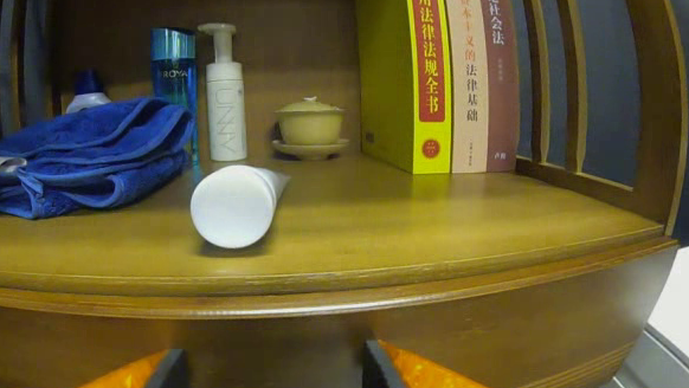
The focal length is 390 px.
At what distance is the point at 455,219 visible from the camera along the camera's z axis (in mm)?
237

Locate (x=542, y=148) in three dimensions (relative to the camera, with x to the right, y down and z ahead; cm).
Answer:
(20.3, -5.3, 35.4)

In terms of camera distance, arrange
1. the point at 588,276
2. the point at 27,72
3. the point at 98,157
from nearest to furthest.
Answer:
the point at 588,276, the point at 98,157, the point at 27,72

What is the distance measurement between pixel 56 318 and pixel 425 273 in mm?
169

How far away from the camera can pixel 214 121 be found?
451 millimetres

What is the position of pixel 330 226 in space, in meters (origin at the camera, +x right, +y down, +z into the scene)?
(-0.008, 0.022, 0.224)

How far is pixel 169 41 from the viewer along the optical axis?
391mm

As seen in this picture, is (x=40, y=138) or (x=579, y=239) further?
(x=40, y=138)

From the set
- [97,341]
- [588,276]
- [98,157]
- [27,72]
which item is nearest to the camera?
[97,341]

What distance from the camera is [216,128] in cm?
45.4

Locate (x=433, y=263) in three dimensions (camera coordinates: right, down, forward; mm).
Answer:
(42, 36, 174)

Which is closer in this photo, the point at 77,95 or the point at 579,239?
the point at 579,239

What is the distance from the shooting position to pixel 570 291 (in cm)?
17.7

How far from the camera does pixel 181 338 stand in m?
0.139

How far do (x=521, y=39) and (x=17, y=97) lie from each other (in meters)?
0.592

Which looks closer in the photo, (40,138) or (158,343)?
(158,343)

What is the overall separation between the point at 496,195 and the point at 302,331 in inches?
8.30

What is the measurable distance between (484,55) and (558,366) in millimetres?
323

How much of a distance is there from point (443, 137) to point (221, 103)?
0.868 ft

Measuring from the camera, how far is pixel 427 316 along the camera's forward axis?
16.1 centimetres

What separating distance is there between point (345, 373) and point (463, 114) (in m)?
0.301

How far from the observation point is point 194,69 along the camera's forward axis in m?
0.427

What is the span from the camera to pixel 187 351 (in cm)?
14.1
